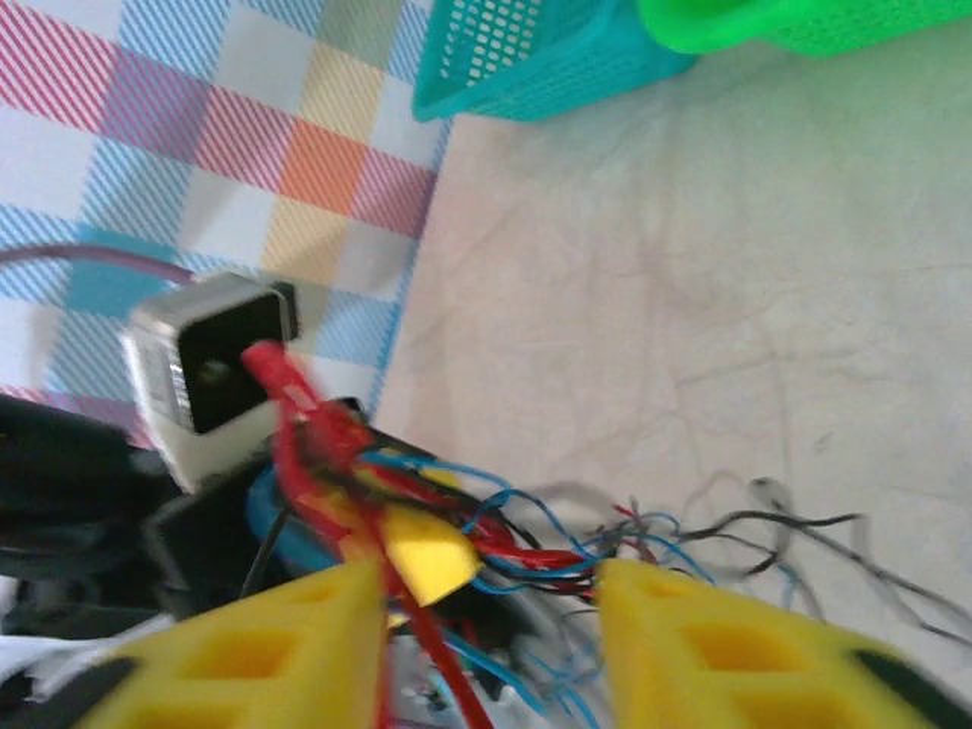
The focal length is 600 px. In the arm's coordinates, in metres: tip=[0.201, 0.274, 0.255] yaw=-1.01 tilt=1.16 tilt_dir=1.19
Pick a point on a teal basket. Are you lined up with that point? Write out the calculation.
Teal basket: at (538, 59)
Going straight down, the gripper lands: right of the image
Gap right in the image ≈ -0.120 m
Gap up in the image ≈ 0.315 m
Image right, in the arm's axes = (cos(yaw), sin(yaw)) = (cos(-1.01), sin(-1.01)) = (0.532, -0.847)
Image up, in the arm's axes = (-sin(yaw), cos(yaw)) = (0.847, 0.532)
Move = gap right × image right + gap up × image up = -0.120 × (0.532, -0.847) + 0.315 × (0.847, 0.532) = (0.203, 0.269) m
Target = tip + move = (0.201, 0.274) + (0.203, 0.269) = (0.404, 0.543) m
Distance to move = √(0.203² + 0.269²) = 0.337 m
Lined up (within 0.02 m)? 0.337 ≥ 0.02, so no
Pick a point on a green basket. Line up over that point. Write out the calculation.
Green basket: at (693, 26)
Going straight down, the gripper lands: right of the image
Gap right in the image ≈ -0.023 m
Gap up in the image ≈ 0.251 m
Image right, in the arm's axes = (cos(yaw), sin(yaw)) = (cos(-1.01), sin(-1.01)) = (0.532, -0.847)
Image up, in the arm's axes = (-sin(yaw), cos(yaw)) = (0.847, 0.532)
Move = gap right × image right + gap up × image up = -0.023 × (0.532, -0.847) + 0.251 × (0.847, 0.532) = (0.200, 0.153) m
Target = tip + move = (0.201, 0.274) + (0.200, 0.153) = (0.401, 0.427) m
Distance to move = √(0.200² + 0.153²) = 0.252 m
Lined up before the move (within 0.02 m)? 0.252 ≥ 0.02, so no
